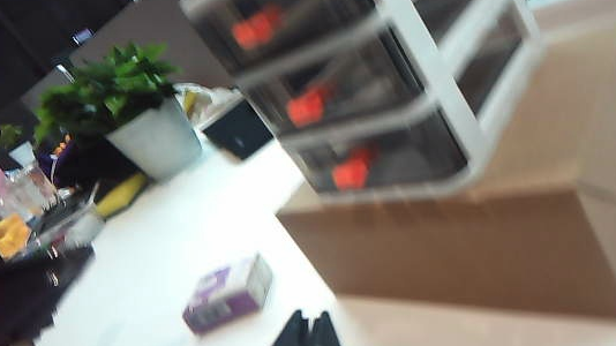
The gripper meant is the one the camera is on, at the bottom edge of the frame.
**Question:** What distance lies between the cardboard box @ (551,233) and the tips of the gripper? Round it.
**Answer:** Roughly 20 cm

